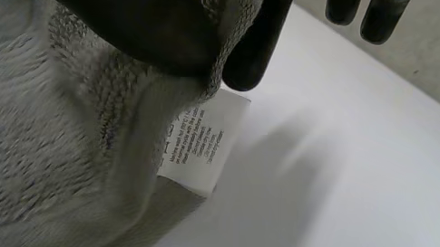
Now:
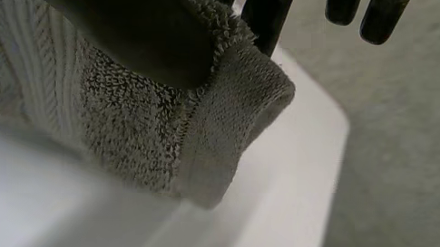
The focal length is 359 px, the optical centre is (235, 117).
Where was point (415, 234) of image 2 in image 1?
out of view
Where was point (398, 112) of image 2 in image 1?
out of view
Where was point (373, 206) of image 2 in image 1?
out of view
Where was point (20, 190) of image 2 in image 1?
out of view
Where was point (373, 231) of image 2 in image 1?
out of view
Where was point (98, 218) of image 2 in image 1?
out of view
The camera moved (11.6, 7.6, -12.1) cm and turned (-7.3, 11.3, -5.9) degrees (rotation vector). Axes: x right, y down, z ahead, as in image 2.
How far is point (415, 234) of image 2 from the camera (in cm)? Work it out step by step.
Match in image 1: out of view, so can't triangulate
Estimated depth ≈ 72.1 cm
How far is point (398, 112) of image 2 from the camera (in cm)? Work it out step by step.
Match in image 1: out of view, so can't triangulate
Estimated depth ≈ 64.9 cm
